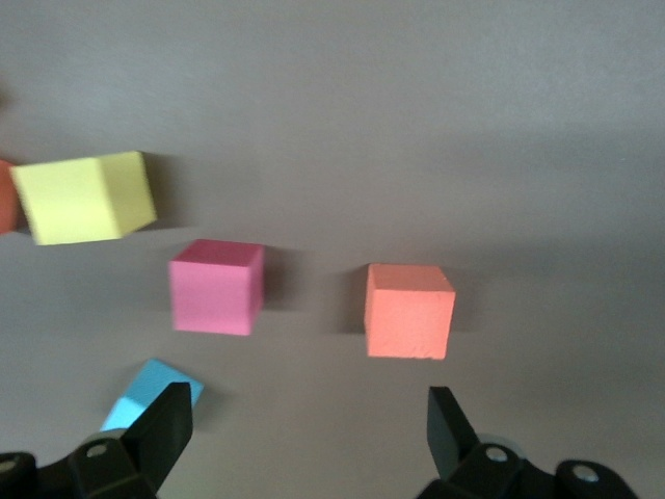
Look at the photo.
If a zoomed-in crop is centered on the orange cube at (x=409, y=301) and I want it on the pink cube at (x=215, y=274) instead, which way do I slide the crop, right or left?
left

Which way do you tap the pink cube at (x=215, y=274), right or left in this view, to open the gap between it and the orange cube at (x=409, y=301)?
left

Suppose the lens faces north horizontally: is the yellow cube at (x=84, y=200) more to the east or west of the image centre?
west

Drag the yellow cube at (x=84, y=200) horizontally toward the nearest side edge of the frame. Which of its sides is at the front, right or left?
left

